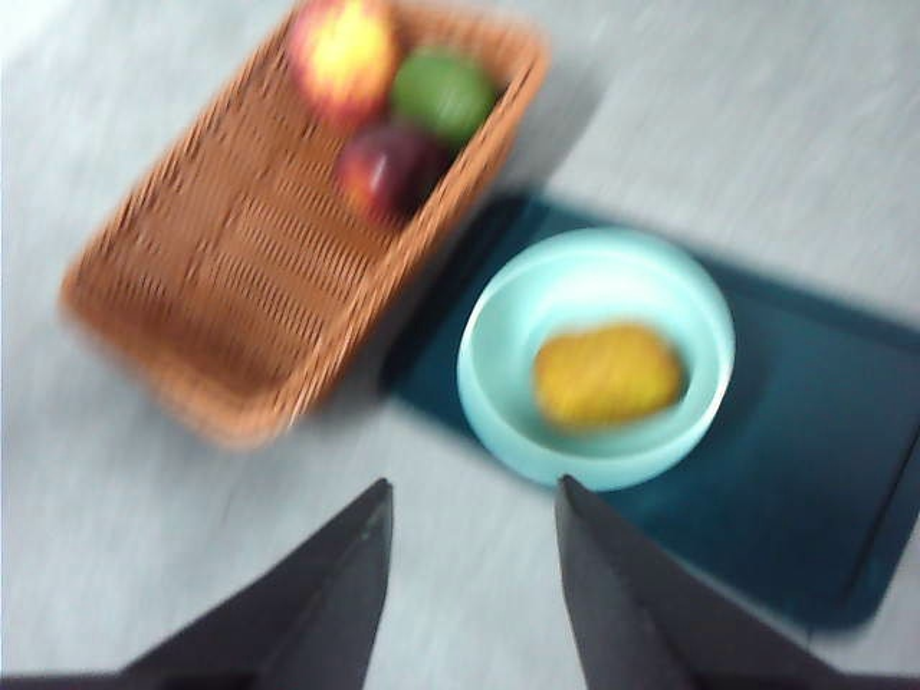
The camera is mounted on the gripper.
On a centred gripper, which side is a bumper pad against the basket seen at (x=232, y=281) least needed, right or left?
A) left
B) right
B)
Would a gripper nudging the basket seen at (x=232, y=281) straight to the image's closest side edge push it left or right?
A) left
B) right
A)
